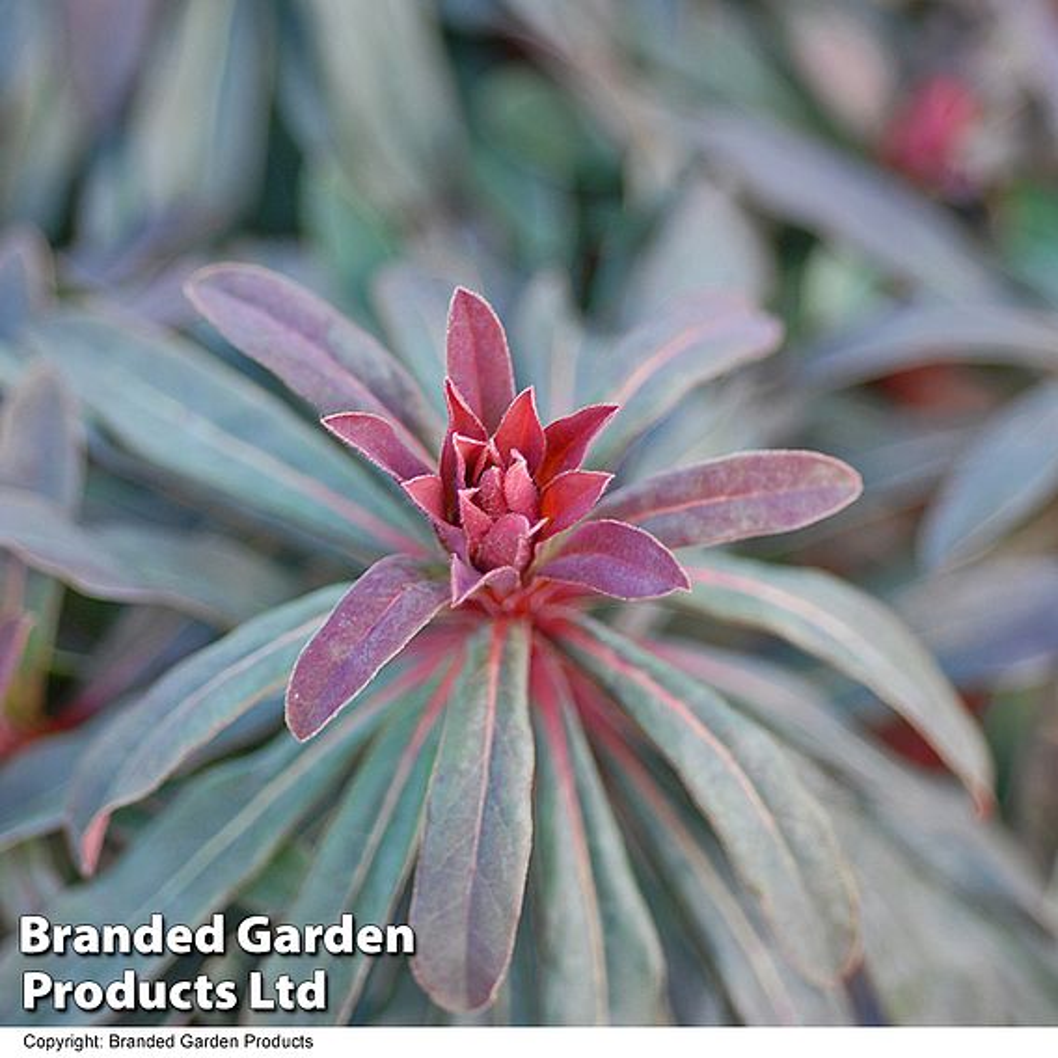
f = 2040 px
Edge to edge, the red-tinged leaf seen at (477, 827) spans 1.1 cm.
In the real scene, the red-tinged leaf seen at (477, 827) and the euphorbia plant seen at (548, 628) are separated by 3.0 cm, point to point.
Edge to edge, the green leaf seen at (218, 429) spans 1.4 cm.
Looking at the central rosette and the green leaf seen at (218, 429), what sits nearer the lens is the central rosette.
